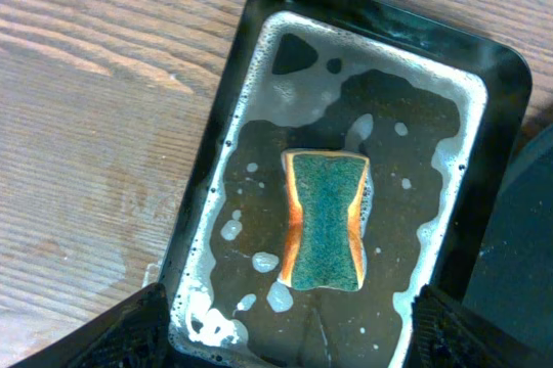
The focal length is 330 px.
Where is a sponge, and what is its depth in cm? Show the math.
Location: (324, 261)
Edge pixels: (322, 286), (325, 151)
Apparent span = √((325 - 322)² + (286 - 151)²) = 135 px
True span ≈ 8.7 cm
Depth = focal length · true span / apparent span = 330 · 8.7 / 135 = 21.3 cm
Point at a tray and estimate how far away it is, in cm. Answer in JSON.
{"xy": [353, 77], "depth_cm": 23.9}
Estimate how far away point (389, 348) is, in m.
0.244
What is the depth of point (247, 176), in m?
0.237
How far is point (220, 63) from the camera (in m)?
0.240
